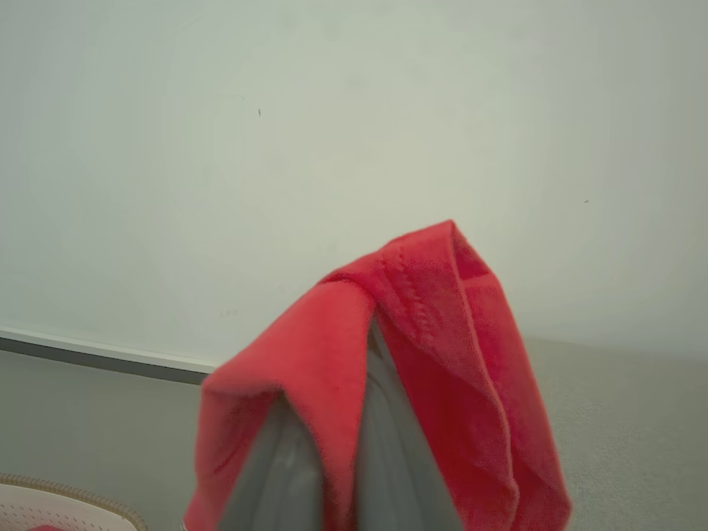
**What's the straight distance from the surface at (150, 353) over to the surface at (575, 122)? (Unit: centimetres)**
about 88.8 cm

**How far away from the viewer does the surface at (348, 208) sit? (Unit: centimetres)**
about 62.3 cm

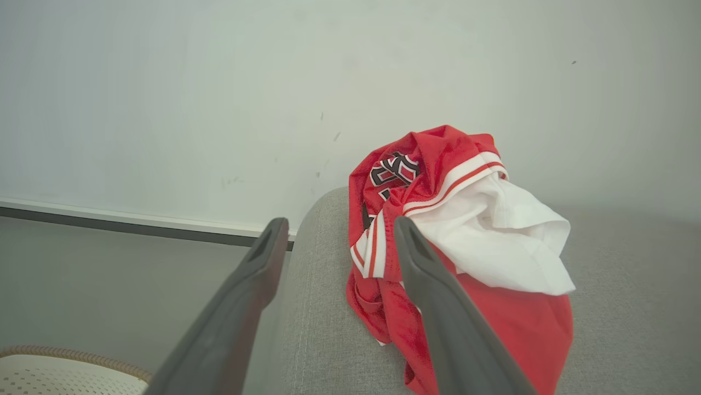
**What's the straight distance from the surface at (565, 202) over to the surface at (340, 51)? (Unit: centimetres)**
about 55.4 cm

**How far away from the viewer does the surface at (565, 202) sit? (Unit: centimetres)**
about 57.6 cm

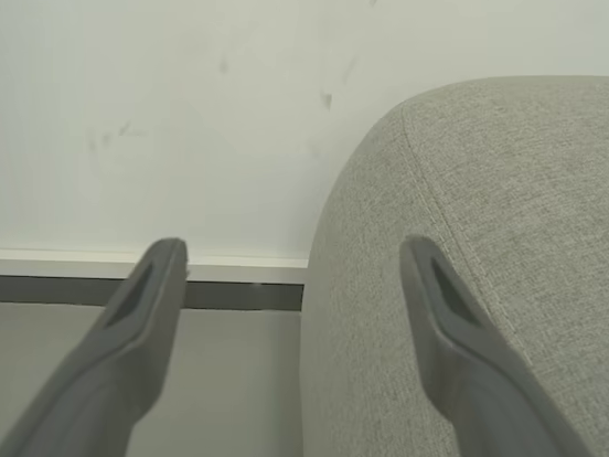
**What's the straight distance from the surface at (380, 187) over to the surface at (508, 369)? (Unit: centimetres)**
about 19.4 cm

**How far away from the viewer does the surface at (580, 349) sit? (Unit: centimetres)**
about 15.0 cm

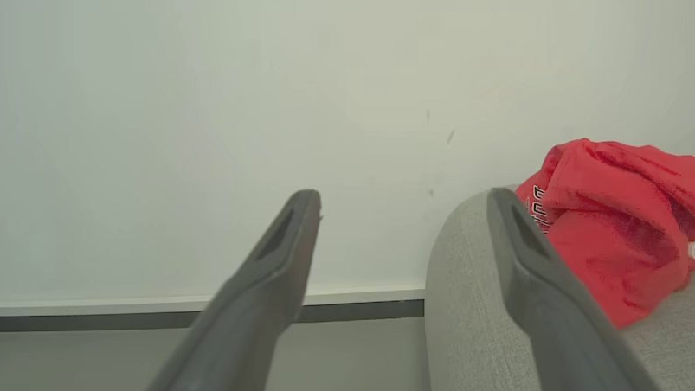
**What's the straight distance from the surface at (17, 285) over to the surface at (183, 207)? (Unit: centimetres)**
about 36.9 cm

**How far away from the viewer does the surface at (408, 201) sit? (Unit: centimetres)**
about 65.7 cm

